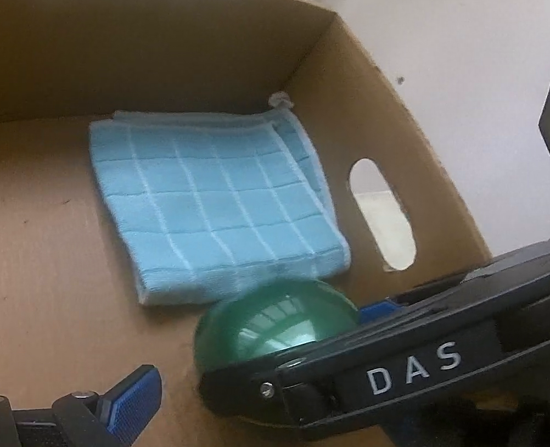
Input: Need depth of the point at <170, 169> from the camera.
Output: about 235 millimeters
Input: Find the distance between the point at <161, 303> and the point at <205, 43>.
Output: about 155 millimeters
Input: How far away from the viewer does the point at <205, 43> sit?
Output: about 232 millimeters
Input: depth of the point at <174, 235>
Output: about 211 millimeters
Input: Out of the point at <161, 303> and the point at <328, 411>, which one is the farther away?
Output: the point at <161, 303>
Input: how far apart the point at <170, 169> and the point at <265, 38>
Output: about 105 millimeters
